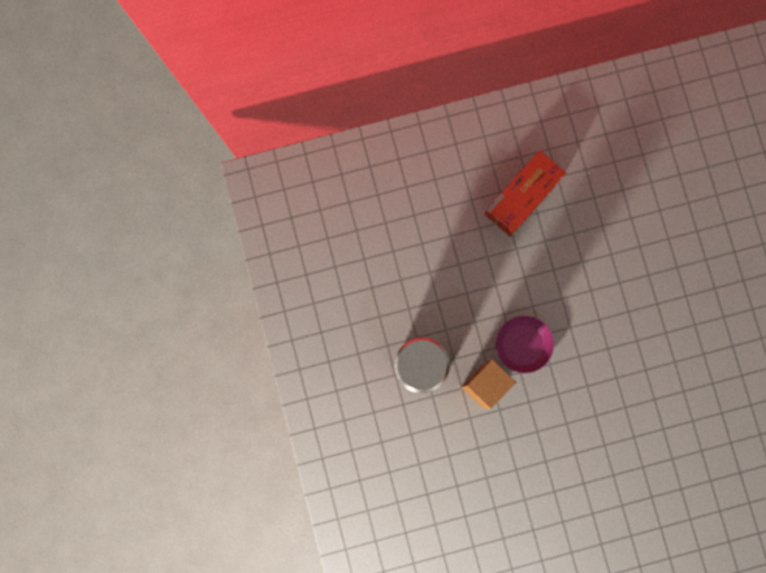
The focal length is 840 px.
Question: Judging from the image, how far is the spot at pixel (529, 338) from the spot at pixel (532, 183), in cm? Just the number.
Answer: 22.4

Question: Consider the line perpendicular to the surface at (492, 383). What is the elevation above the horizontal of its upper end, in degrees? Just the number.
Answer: 90

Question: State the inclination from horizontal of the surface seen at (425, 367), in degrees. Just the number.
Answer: 0

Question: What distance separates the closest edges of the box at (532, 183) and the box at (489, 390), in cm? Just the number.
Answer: 19.0

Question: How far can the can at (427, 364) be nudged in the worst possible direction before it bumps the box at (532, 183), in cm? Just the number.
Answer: 19.6

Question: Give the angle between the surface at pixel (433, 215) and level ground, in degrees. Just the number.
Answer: 0

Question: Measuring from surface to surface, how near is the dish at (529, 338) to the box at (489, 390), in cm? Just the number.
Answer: 1.7

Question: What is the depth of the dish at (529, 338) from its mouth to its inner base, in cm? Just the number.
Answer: 1.8

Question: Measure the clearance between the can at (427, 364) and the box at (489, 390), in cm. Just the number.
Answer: 2.6

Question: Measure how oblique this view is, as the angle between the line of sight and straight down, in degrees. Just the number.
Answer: 8

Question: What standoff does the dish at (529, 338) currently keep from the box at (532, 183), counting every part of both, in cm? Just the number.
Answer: 11.9

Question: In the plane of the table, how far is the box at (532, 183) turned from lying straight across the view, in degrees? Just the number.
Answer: 48

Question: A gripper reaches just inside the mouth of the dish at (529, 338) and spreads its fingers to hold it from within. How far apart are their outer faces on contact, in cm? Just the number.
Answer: 8.2

